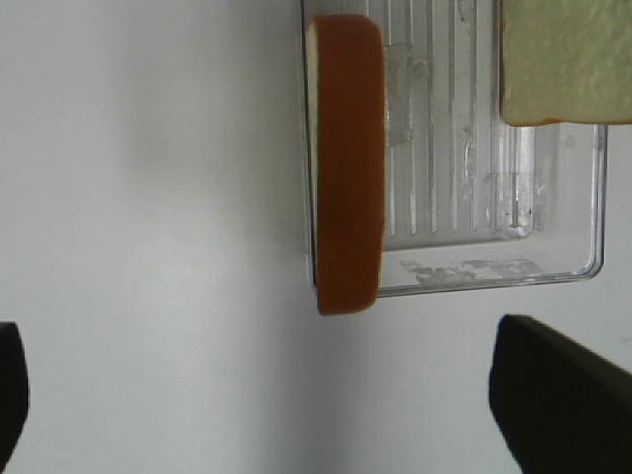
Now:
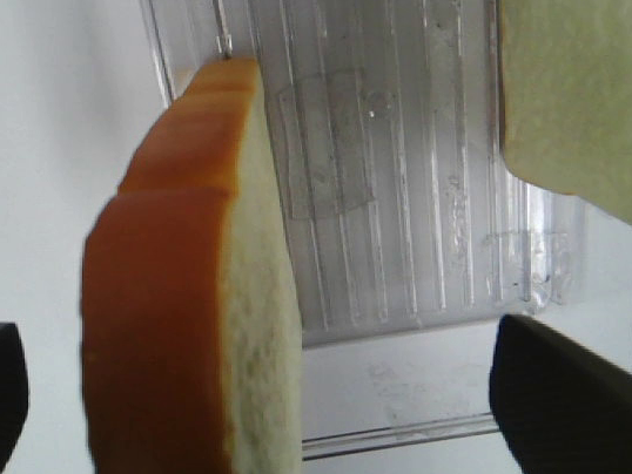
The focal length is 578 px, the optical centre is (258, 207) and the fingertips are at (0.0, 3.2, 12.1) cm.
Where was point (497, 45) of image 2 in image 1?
[500, 36]
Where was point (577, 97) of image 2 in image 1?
[551, 50]
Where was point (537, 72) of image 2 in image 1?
[526, 43]
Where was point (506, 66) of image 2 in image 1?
[506, 47]
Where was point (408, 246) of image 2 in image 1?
[432, 177]
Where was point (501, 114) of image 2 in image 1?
[500, 83]
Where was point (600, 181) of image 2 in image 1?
[565, 100]
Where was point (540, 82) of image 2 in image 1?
[528, 49]
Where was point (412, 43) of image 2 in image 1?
[444, 31]
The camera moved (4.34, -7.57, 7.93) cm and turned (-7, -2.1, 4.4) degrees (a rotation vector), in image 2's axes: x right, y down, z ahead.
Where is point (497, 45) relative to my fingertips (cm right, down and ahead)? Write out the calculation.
Match in image 1: (500, 36)
Lens distortion: small
Corrected for the turn = (500, 36) rotated by (7, 2.1, -4.4) degrees = (520, -68)
Parallax in y = -68 - 45 = -113 px
Pixels from centre = -68 - 207 = -275 px
Depth = (focal length * move down - pixels from centre * move ahead) / parallax = (578 * (-7.57) - (-275) * 7.93) / (-113) = (-4375.46 - (-2180.75)) / (-113) = -2194.71 / (-113) = 19.4 cm
Right of the camera = (x - centre x) * depth / focal length = (497 - 258) * 19.4 / 578 = 8.0 cm
Down from the camera = (y - centre y) * depth / focal length = (45 - 207) * 19.4 / 578 = -5.4 cm
From the fingertips = (right, down, depth) - fingertips = (8.0, -5.4, 19.4) - (0.0, 3.2, 12.1) = (8.0, -8.6, 7.3) cm
Would the fingertips close on that exact spot? no
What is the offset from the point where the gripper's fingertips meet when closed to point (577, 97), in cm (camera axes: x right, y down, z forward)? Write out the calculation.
Match in image 1: (551, 50)
Lens distortion: small
Corrected for the turn = (551, 50) rotated by (7, 2.1, -4.4) degrees = (576, -58)
Parallax in y = -58 - 97 = -155 px
Pixels from centre = -58 - 207 = -265 px
Depth = (focal length * move down - pixels from centre * move ahead) / parallax = (578 * (-7.57) - (-265) * 7.93) / (-155) = (-4375.46 - (-2101.45)) / (-155) = -2274.01 / (-155) = 14.7 cm
Right of the camera = (x - centre x) * depth / focal length = (577 - 258) * 14.7 / 578 = 8.1 cm
Down from the camera = (y - centre y) * depth / focal length = (97 - 207) * 14.7 / 578 = -2.8 cm
From the fingertips = (right, down, depth) - fingertips = (8.1, -2.8, 14.7) - (0.0, 3.2, 12.1) = (8.1, -6.0, 2.6) cm
Would the fingertips close on that exact spot? no
